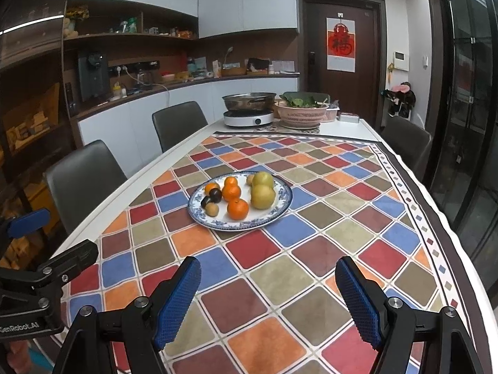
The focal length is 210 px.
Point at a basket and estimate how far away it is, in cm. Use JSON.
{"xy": [296, 117], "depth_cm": 85.2}
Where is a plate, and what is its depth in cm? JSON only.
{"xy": [258, 218], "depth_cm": 38.4}
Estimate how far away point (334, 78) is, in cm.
208.0
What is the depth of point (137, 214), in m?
0.419
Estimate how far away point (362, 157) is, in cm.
64.4
